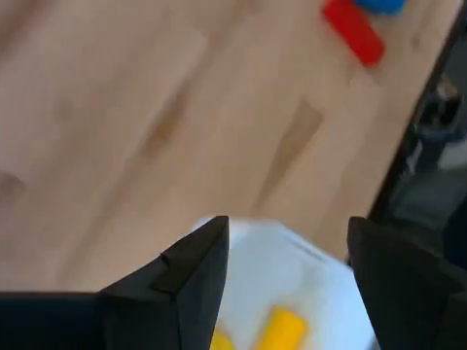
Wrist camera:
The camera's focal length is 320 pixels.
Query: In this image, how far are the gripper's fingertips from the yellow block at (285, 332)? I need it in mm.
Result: 196
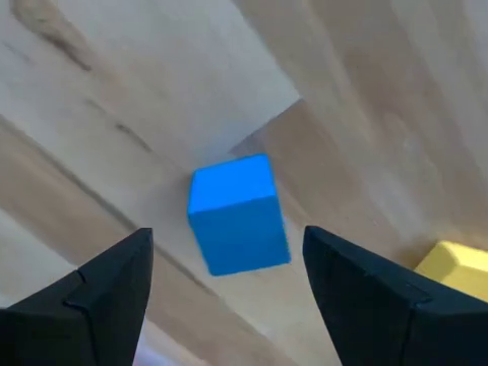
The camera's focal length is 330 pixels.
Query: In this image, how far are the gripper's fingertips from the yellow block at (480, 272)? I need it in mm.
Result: 109
